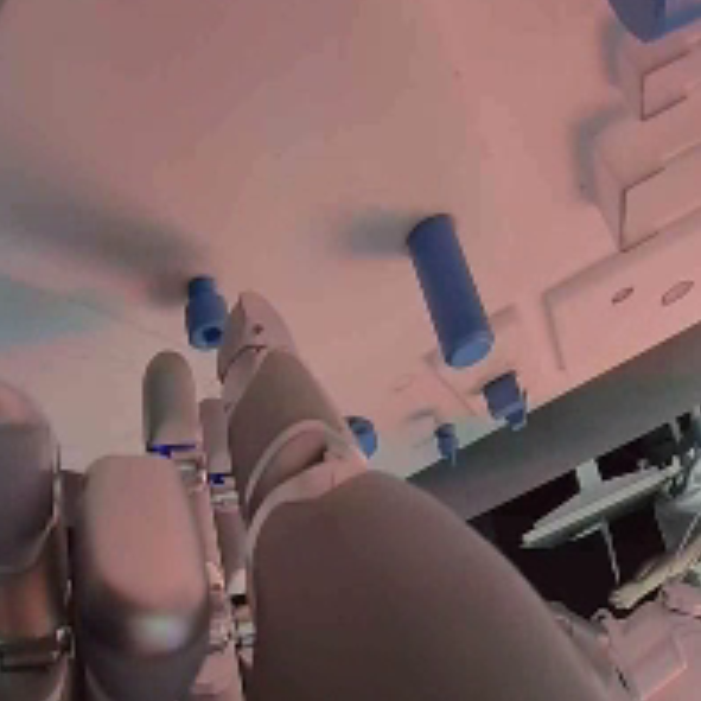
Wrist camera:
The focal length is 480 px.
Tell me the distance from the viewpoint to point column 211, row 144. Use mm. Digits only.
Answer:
122
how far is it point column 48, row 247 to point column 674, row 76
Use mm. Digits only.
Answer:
188
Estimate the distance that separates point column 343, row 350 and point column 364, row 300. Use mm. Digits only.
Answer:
30
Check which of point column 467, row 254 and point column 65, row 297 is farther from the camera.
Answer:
point column 467, row 254
